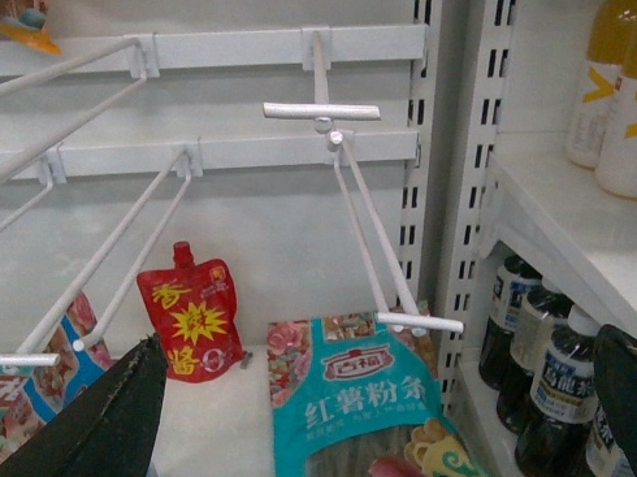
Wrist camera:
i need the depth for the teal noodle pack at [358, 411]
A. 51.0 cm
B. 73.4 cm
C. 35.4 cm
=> A
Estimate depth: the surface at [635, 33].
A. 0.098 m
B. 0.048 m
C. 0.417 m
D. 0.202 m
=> C
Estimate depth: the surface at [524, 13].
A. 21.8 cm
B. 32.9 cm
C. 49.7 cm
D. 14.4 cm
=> C
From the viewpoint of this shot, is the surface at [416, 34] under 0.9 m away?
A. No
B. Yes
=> B
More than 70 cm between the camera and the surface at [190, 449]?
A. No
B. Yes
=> A
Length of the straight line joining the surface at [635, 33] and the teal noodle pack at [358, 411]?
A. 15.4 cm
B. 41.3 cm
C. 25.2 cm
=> B
